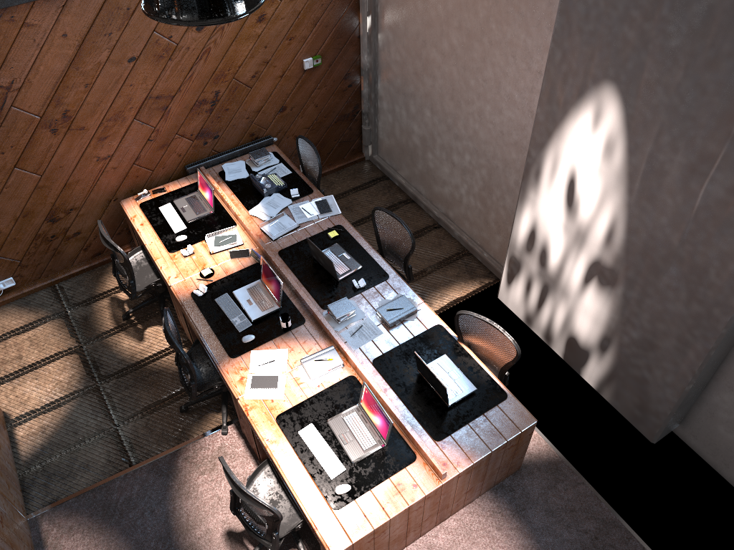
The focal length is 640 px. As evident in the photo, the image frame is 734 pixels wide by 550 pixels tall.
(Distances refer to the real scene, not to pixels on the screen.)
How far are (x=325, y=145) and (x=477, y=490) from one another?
4.38 metres

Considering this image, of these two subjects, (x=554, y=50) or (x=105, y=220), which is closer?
(x=554, y=50)

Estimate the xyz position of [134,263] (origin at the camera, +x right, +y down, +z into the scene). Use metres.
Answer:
(-2.23, -0.11, 6.10)

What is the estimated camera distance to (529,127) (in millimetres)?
5321

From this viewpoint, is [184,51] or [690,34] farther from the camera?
[184,51]

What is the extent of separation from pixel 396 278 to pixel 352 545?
2303 millimetres

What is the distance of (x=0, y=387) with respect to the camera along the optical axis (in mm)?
5720

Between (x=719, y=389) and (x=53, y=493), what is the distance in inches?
204

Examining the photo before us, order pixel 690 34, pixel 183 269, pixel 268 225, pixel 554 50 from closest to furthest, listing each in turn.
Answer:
1. pixel 690 34
2. pixel 554 50
3. pixel 183 269
4. pixel 268 225

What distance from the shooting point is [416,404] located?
15.4 ft

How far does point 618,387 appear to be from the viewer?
5.20 meters

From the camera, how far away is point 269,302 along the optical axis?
210 inches

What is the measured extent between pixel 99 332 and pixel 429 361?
329 cm

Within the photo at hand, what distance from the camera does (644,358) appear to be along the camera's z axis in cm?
479

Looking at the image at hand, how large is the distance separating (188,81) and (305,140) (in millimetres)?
1247

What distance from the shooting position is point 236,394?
477cm

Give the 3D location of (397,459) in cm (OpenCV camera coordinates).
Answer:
(21, 127, 439)

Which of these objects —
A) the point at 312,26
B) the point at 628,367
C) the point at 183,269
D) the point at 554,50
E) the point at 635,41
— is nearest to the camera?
the point at 635,41

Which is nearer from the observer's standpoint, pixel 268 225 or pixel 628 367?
pixel 628 367

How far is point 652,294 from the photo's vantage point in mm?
4459

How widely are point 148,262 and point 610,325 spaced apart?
4206 millimetres

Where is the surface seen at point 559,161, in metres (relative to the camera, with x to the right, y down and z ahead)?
(1.42, -0.84, 4.71)

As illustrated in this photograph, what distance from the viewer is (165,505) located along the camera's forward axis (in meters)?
4.94
